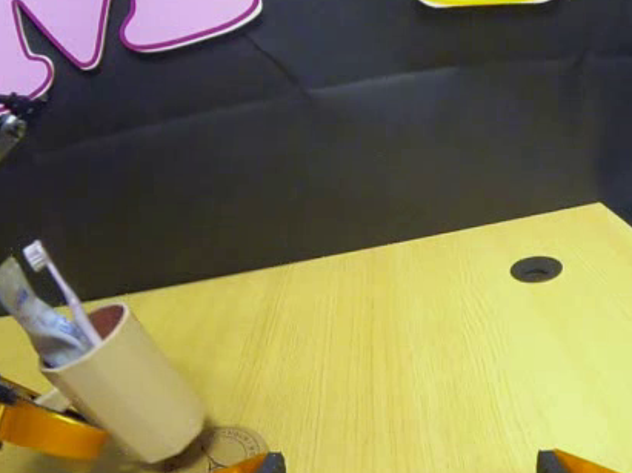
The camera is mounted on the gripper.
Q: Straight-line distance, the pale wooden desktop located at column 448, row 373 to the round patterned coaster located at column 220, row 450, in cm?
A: 18.7 cm.
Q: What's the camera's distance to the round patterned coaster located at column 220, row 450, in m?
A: 0.337 m.
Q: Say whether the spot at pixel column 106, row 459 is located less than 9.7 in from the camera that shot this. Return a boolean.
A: False
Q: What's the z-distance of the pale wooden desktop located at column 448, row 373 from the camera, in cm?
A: 35.4 cm.
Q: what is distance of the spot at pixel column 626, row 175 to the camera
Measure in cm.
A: 52.3 cm.
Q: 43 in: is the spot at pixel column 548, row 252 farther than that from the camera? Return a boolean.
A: False
